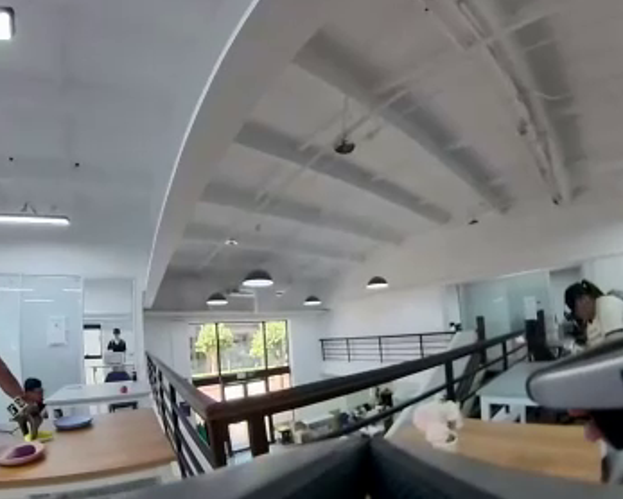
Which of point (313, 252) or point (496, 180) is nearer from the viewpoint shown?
point (496, 180)

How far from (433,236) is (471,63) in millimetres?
4865

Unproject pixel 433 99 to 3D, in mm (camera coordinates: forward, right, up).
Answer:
(2876, 1352, 1823)

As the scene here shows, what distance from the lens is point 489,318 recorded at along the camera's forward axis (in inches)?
231.30

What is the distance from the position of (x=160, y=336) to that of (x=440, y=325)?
7.144 meters

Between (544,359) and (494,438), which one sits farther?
(544,359)

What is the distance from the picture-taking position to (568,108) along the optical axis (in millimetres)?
2298

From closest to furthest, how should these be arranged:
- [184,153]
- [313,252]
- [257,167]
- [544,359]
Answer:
[184,153] < [544,359] < [257,167] < [313,252]

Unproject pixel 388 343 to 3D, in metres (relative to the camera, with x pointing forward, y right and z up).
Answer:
(6.351, 1.933, -2.373)

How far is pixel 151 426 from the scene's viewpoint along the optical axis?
1.230 metres

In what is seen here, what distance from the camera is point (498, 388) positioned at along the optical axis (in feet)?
4.586

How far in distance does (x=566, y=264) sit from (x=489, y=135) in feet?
11.439

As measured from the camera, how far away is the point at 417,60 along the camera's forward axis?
2382 mm

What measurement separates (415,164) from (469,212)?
104.58 inches

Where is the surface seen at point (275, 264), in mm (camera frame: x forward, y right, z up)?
(7625, -1004, -412)

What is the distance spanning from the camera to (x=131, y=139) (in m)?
3.236

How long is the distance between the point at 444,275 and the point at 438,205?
171.4 centimetres

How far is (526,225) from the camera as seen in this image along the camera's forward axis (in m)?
4.932

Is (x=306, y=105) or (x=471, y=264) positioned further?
(x=471, y=264)

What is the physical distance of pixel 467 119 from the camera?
10.148 feet

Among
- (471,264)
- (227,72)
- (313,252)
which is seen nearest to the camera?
(227,72)

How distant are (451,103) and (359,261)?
17.948 feet

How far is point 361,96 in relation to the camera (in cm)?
277.9
